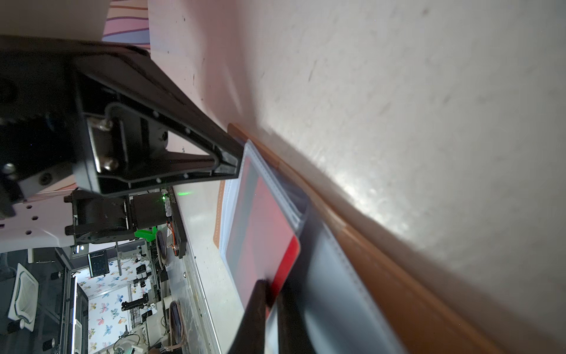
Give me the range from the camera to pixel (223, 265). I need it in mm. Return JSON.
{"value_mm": 196}

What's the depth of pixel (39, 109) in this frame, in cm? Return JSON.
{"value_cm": 8.6}

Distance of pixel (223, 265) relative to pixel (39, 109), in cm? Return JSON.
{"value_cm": 16.4}

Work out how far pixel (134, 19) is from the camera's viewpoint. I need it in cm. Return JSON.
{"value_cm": 42.9}

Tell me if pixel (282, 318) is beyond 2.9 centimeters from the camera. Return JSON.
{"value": true}

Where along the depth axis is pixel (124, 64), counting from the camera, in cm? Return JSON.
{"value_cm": 10.9}

